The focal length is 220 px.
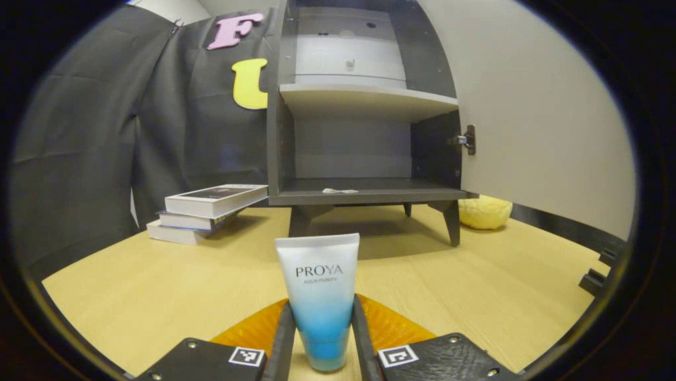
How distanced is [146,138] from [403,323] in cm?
121.9

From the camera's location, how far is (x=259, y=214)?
2.308 ft

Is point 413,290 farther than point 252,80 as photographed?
No

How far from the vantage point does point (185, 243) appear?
0.410 meters

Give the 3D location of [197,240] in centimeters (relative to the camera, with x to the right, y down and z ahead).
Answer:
(-34.3, 13.9, 42.1)

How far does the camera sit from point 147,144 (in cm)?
70.3

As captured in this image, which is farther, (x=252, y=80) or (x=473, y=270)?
(x=252, y=80)

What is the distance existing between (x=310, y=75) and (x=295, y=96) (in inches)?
13.65

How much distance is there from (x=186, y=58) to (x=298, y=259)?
1275 mm

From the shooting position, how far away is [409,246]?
0.438 meters

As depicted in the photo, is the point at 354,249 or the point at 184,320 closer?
the point at 354,249

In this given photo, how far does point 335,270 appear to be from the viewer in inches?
4.51

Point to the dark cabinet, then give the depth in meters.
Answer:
(362, 114), 0.508 meters

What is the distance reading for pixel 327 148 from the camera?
0.614 meters

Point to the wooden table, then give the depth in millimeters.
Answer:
(164, 286), 227 millimeters

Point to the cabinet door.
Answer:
(533, 121)

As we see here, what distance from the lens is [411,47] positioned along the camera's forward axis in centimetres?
51.2

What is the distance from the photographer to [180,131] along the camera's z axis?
2.468ft

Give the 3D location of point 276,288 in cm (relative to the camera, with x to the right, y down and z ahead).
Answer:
(-9.5, 17.5, 28.9)

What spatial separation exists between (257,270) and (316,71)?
67.6cm

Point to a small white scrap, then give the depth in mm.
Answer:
[336, 191], 367 mm
